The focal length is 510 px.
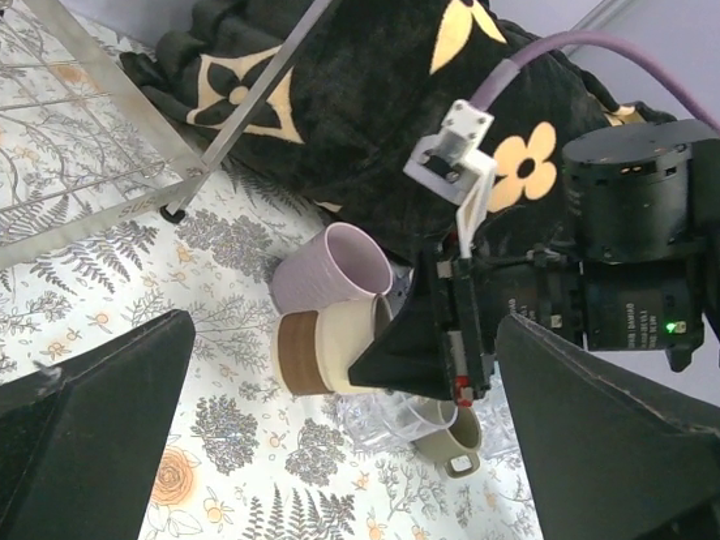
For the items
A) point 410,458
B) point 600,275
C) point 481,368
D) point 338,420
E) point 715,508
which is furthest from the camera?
point 410,458

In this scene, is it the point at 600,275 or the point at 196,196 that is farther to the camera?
the point at 196,196

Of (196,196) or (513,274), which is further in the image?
(196,196)

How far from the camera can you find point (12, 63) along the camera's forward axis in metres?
0.46

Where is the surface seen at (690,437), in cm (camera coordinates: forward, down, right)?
(6.6, 2.2, 4.3)

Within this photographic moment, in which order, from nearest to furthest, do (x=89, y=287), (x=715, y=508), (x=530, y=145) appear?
(x=715, y=508) → (x=89, y=287) → (x=530, y=145)

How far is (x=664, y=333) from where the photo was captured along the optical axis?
25.8 centimetres

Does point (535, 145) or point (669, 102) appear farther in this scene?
point (669, 102)

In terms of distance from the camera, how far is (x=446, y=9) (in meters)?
0.52

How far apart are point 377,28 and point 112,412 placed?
47.9cm

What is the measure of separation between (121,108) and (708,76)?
0.80 metres

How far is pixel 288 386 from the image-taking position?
37.9 centimetres

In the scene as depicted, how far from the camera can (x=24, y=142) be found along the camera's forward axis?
0.42 metres

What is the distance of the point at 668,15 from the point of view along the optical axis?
797 millimetres

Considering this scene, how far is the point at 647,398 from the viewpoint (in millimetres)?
86

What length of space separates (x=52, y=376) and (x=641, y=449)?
10.3 centimetres

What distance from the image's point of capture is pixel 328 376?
0.36 meters

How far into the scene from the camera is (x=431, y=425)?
481 mm

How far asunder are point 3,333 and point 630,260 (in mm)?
378

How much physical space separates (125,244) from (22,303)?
0.10 meters

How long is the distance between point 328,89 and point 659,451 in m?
0.48

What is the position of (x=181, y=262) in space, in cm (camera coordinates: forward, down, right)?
(46.5, -0.7, -16.4)

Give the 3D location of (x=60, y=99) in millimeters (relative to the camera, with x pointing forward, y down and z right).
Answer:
(467, -161, -283)
